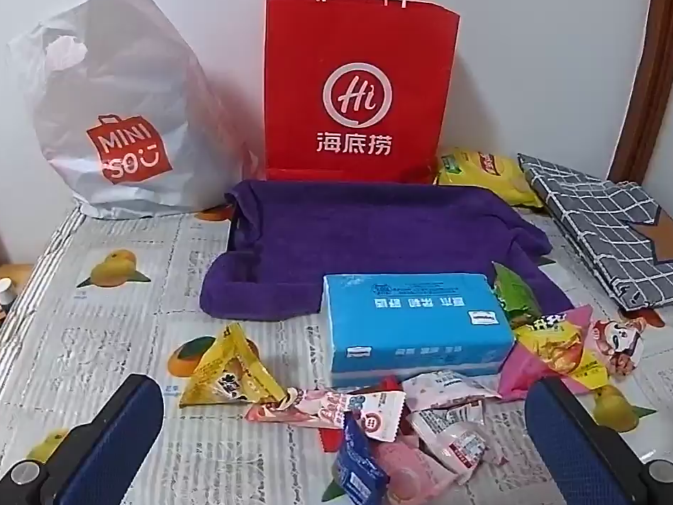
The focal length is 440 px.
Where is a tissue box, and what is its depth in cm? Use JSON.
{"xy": [401, 326], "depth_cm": 33.9}
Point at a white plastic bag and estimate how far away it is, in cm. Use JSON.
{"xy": [130, 121], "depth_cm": 43.2}
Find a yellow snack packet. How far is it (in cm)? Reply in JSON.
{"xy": [228, 374], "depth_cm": 30.3}
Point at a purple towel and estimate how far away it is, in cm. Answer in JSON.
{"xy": [295, 233], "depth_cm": 52.4}
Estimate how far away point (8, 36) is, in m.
0.46
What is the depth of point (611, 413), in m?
0.34
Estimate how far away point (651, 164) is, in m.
0.68
